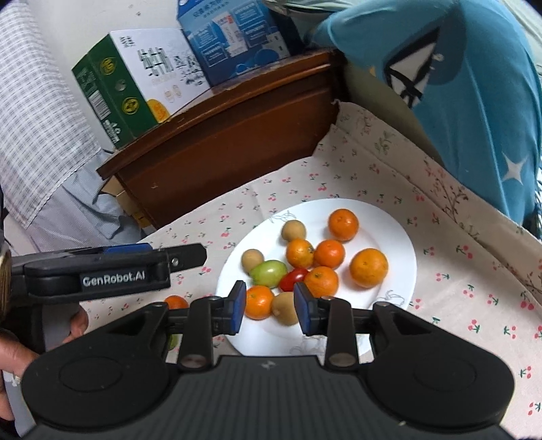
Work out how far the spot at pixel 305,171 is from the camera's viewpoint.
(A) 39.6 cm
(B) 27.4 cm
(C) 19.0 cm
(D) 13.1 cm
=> A
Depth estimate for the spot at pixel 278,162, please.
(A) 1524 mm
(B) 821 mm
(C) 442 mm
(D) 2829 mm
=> C
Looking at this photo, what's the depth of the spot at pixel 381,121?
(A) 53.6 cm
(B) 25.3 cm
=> B
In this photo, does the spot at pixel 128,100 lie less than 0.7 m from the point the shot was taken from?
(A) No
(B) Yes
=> B
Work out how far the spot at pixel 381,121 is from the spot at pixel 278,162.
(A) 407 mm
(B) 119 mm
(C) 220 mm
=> C
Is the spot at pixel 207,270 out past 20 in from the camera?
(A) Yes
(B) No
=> B
